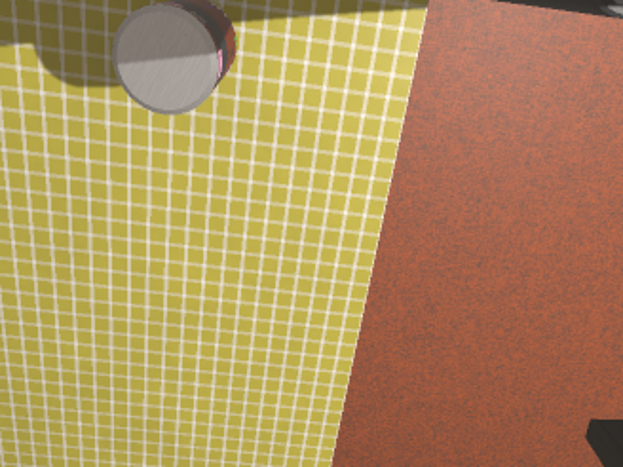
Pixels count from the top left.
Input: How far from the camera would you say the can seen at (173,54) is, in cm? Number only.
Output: 36.6
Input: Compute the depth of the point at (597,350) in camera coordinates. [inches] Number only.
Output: 61.0
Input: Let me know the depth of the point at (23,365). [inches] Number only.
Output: 23.7
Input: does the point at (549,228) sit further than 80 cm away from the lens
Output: yes
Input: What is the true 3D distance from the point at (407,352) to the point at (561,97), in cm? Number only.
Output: 72.1
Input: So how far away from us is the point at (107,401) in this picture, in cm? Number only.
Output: 62.3
